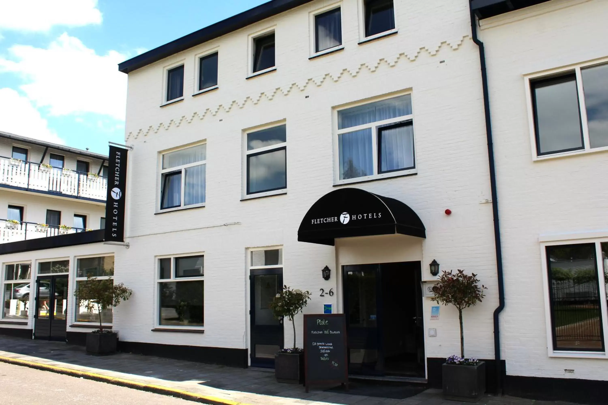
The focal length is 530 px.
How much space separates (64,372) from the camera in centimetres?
1155

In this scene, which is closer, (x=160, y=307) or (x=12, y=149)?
(x=160, y=307)

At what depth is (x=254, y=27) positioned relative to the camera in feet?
43.7

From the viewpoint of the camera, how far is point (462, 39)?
32.7 ft

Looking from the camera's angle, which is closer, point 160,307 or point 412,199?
point 412,199

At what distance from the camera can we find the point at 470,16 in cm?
982

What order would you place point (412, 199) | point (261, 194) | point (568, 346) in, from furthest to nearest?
point (261, 194), point (412, 199), point (568, 346)

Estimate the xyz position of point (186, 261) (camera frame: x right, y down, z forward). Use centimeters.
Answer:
(-306, 155, 1379)

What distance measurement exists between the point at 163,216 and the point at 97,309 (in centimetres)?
399

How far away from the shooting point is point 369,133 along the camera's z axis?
11180 mm

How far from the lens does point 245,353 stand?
40.0ft

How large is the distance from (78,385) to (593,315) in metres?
9.26

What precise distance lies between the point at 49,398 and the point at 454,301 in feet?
22.9

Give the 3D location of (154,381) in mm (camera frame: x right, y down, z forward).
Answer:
(-2979, 3555, 10484)

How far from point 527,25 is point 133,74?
11.3 meters

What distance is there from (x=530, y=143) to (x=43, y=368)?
37.2ft

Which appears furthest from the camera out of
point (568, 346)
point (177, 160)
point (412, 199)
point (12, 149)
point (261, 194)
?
point (12, 149)

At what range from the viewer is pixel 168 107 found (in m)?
14.8

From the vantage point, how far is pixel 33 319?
714 inches

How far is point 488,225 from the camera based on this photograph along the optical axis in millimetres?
9281

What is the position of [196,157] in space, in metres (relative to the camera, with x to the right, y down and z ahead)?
(-2.90, -1.20, 14.22)

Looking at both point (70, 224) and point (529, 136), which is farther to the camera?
point (70, 224)

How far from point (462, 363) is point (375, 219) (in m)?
2.77
